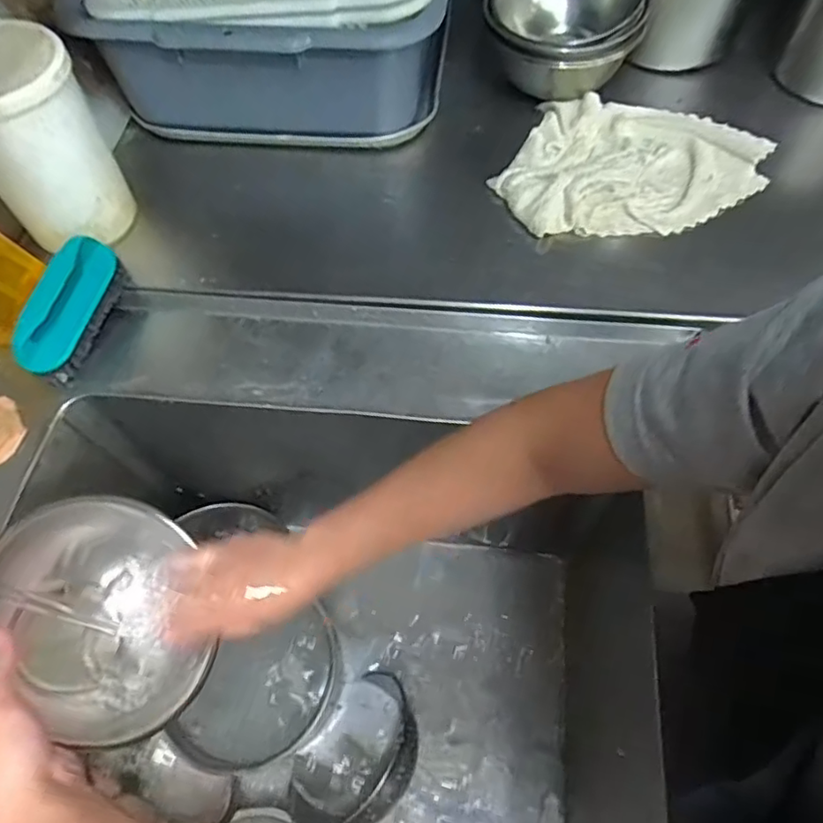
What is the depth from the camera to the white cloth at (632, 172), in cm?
64.2
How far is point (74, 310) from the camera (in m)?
0.543
